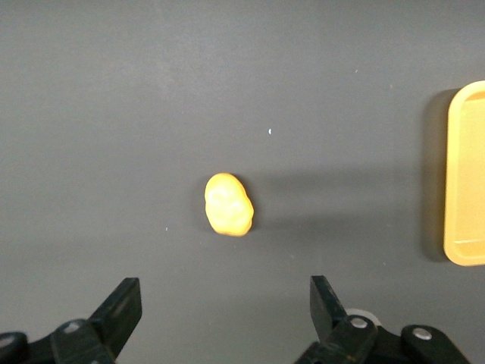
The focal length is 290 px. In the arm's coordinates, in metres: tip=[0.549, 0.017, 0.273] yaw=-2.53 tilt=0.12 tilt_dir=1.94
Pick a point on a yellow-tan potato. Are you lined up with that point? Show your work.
Yellow-tan potato: at (227, 205)
Going straight down, the gripper lands at: (242, 191)
Error right in the image ≈ -0.021 m
Error up in the image ≈ -0.017 m
Image right, in the arm's axes = (cos(yaw), sin(yaw)) = (cos(-2.53), sin(-2.53)) = (-0.819, -0.574)
Image up, in the arm's axes = (-sin(yaw), cos(yaw)) = (0.574, -0.819)
Move = error right * image right + error up * image up = -0.021 * (-0.819, -0.574) + (-0.017) * (0.574, -0.819) = (0.007, 0.026) m
New position = tip + move = (0.549, 0.017) + (0.007, 0.026) = (0.556, 0.043) m
Distance to move = sqrt(0.007^2 + 0.026^2) = 0.027 m
Lined up (within 0.02 m)? 0.027 >= 0.02, so no
